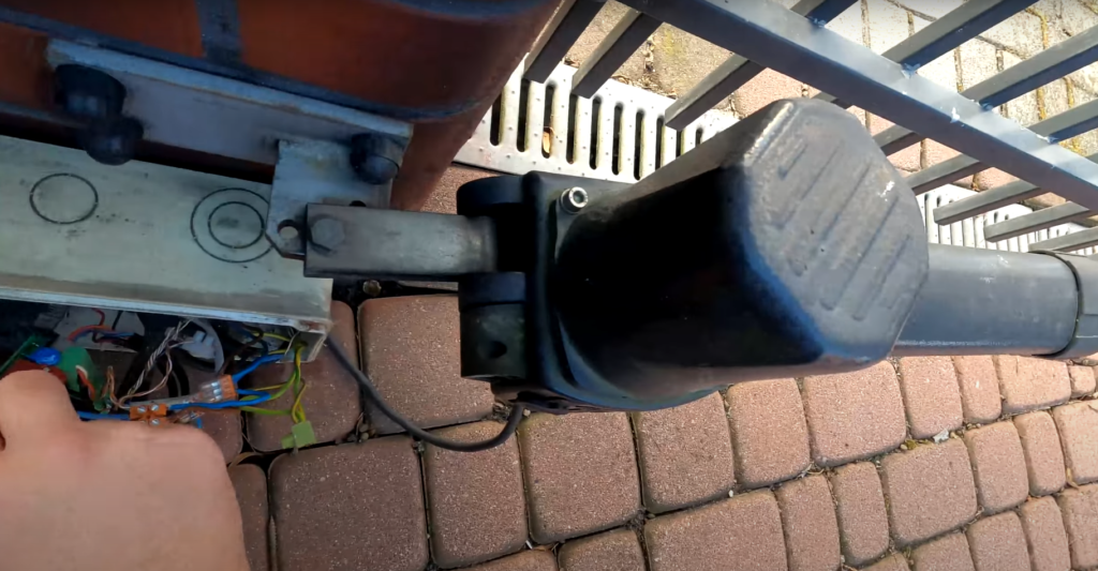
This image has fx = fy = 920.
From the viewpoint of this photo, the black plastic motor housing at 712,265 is 36.0 centimetres away.
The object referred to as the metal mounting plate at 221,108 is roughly 19.0 centimetres long.
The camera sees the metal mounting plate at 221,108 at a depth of 47.3 centimetres.
